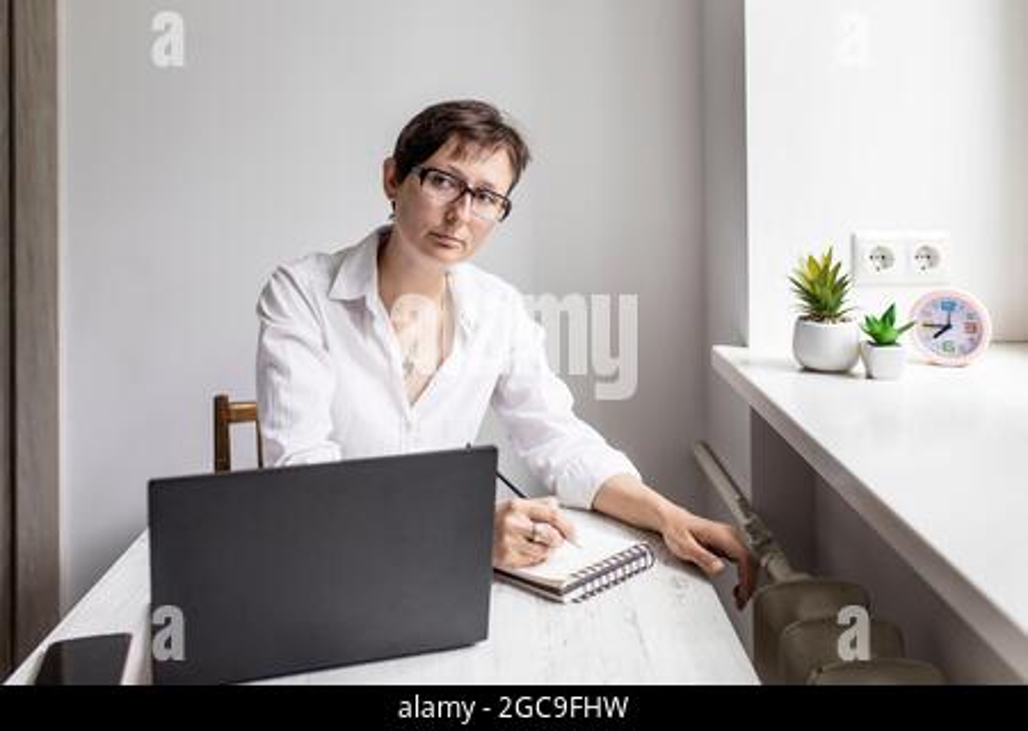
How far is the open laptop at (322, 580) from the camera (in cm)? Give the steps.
Edges: (150, 585), (490, 552)
True size: about 26.1 cm
Size in pixels = sqrt((490 - 150)^2 + (585 - 552)^2) = 342 px
Focal length: about 930 px
Distance from the camera = focal length * true size / size in pixels = 930 * 26.1 / 342 = 71.0 cm
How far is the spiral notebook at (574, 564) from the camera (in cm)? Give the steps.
Edges: (520, 588), (649, 544)
True size: about 13.3 cm
Size in pixels = sqrt((649 - 520)^2 + (588 - 544)^2) = 136 px
Distance from the camera = focal length * true size / size in pixels = 930 * 13.3 / 136 = 90.9 cm
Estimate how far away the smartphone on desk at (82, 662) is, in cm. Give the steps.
Edges: (40, 660), (127, 660)
True size: about 6.5 cm
Size in pixels = 127 - 40 = 87 px
Distance from the camera = focal length * true size / size in pixels = 930 * 6.5 / 87 = 69.5 cm
